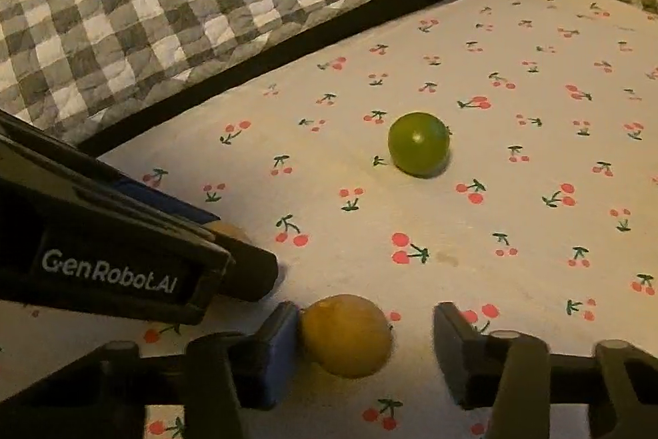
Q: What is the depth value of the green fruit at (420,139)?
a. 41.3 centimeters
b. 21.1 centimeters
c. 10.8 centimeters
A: b
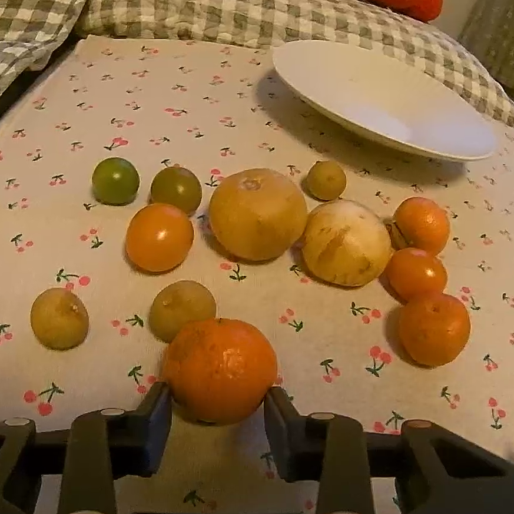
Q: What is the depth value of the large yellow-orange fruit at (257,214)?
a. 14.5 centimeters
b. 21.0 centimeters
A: b
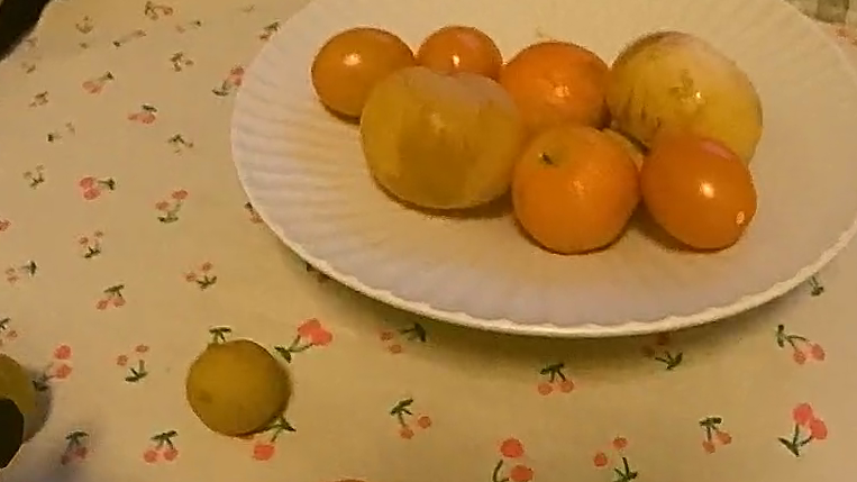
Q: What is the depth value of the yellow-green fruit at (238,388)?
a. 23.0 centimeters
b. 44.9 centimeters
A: a
